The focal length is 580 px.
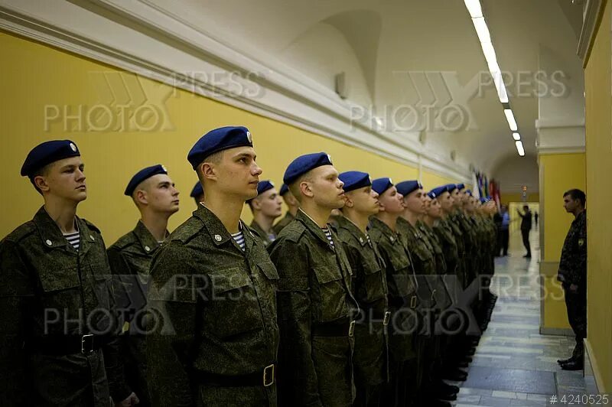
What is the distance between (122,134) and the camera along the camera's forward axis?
3.89m

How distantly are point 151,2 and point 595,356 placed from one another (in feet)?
11.7

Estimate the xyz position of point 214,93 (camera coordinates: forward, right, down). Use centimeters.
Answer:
(498, -78, -94)

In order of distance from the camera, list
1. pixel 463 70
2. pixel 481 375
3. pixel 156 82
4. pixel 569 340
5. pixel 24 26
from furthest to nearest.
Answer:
pixel 463 70 → pixel 569 340 → pixel 481 375 → pixel 156 82 → pixel 24 26

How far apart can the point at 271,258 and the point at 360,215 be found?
115 centimetres

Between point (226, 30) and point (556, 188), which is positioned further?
point (556, 188)

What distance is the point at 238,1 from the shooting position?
5.15 m

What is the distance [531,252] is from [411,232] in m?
16.2

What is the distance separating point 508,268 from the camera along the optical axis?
15.5 meters

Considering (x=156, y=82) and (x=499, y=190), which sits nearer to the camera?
(x=156, y=82)

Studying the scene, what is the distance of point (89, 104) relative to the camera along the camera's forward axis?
11.7 feet

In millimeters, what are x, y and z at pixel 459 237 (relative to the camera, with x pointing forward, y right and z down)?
(7797, 2056, 456)

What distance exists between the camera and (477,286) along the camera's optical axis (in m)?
8.41

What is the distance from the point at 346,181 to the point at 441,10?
3.91m

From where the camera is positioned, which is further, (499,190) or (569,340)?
(499,190)

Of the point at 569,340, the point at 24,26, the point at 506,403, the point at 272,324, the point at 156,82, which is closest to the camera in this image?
the point at 272,324

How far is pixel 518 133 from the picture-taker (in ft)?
55.0

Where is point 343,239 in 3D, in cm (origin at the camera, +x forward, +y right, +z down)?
(366, 24, 22)

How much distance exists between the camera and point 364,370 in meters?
3.36

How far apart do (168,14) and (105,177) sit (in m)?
1.38

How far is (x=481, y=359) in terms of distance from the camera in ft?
22.0

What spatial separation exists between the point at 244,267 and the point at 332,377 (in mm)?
910

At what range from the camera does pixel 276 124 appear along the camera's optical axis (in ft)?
20.5
